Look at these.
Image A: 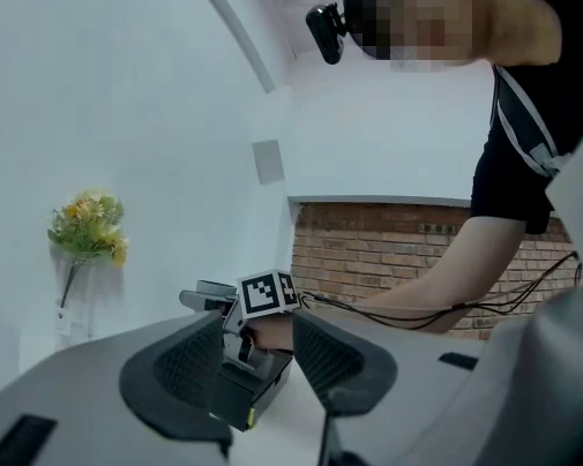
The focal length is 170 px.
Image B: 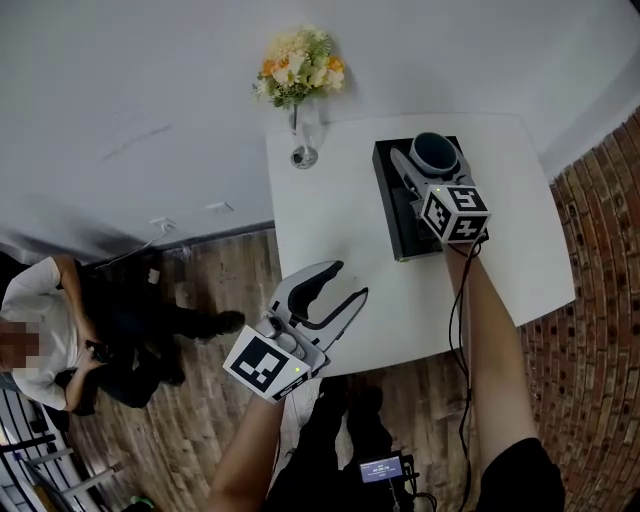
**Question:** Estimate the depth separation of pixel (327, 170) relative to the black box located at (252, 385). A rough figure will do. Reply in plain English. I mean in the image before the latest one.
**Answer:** Subtracting the depth of the black box located at (252, 385) from that of pixel (327, 170) gives 692 mm.

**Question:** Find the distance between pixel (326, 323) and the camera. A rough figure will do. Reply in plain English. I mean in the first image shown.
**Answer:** Pixel (326, 323) is at a depth of 81 mm.

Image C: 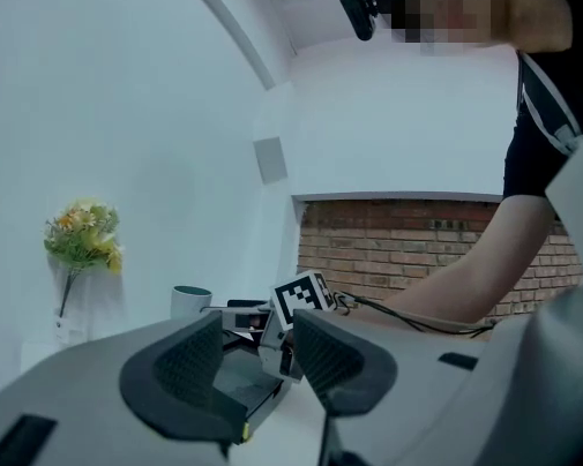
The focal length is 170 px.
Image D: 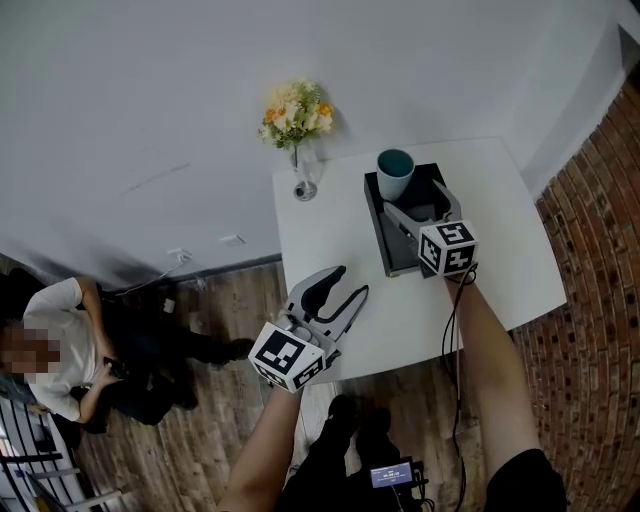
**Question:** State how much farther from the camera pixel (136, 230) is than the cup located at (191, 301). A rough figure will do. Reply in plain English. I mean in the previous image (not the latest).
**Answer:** The extra depth of pixel (136, 230) over the cup located at (191, 301) is 70 mm.

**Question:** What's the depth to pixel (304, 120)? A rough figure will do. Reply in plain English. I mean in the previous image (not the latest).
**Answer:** The camera is separated from pixel (304, 120) by 992 mm.

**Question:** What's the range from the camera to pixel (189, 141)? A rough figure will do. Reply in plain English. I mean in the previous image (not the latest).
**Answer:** In camera coordinates, pixel (189, 141) has a depth of 461 mm.

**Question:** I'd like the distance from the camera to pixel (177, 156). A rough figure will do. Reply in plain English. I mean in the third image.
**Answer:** The depth of pixel (177, 156) is 424 mm.

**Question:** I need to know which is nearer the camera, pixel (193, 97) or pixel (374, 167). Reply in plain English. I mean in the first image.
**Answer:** Comparing how far pixel (193, 97) and pixel (374, 167) are from the camera, the nearer is pixel (193, 97).

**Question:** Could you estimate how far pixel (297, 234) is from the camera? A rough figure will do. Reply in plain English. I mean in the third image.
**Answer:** The distance from the camera to pixel (297, 234) is 981 mm.

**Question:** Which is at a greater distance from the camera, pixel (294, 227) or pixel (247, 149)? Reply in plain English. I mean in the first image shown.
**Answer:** Depth comparison of pixel (294, 227) and pixel (247, 149): the farther is pixel (294, 227).

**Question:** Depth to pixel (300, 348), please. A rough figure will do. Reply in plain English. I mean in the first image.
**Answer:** By my estimate, pixel (300, 348) is 93 mm from the camera.

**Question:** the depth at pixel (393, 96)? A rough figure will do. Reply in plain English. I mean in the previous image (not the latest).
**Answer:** The range from the camera to pixel (393, 96) is 832 mm.

